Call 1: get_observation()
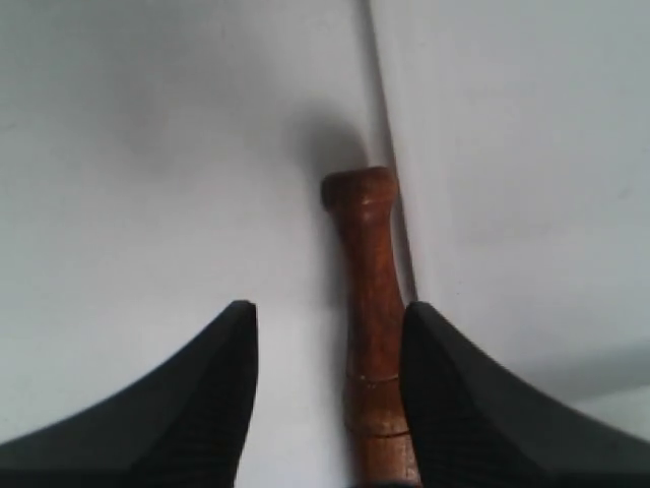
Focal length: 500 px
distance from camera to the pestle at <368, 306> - 6.3 inches
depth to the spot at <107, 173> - 6.5 inches
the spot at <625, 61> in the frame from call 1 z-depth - 7.4 inches
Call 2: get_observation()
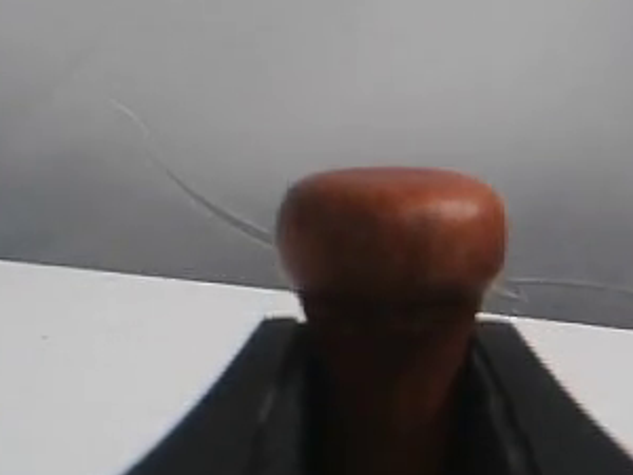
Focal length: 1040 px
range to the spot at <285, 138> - 23.2 inches
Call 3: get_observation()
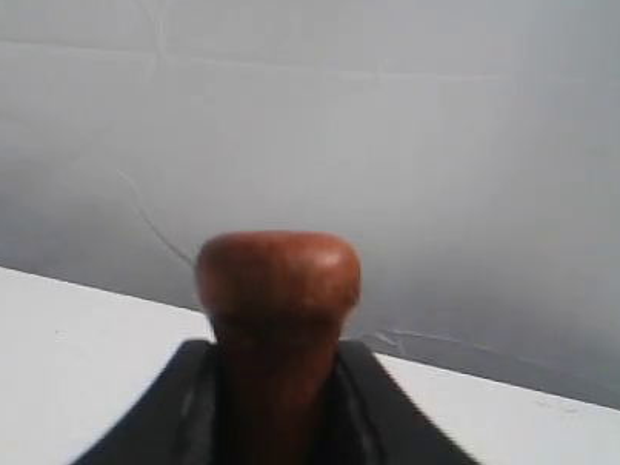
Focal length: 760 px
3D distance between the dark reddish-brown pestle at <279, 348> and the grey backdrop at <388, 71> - 18.4 inches
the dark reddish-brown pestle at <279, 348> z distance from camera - 4.0 inches
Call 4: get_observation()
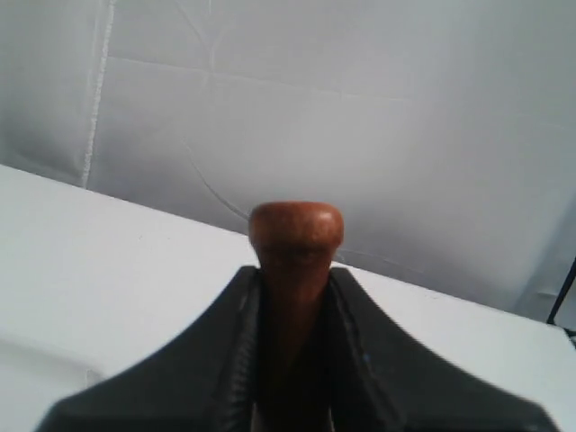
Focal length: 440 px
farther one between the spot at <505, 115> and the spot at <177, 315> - the spot at <505, 115>
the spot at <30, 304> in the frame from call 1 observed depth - 6.6 inches
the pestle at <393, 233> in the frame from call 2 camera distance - 3.9 inches
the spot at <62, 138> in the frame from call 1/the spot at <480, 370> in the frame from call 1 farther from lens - the spot at <62, 138> in the frame from call 1
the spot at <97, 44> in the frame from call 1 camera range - 6.4 inches
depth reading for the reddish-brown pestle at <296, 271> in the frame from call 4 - 4.1 inches
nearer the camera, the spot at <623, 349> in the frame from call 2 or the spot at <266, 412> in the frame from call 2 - the spot at <266, 412> in the frame from call 2
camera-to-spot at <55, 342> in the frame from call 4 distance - 13.2 inches
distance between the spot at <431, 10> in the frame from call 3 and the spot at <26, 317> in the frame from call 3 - 13.5 inches
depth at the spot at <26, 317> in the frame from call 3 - 19.0 inches
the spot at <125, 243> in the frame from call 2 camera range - 24.7 inches
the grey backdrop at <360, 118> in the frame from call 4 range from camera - 21.6 inches
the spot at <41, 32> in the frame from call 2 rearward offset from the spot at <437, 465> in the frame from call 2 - 19.5 inches
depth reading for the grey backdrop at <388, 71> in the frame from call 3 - 21.6 inches
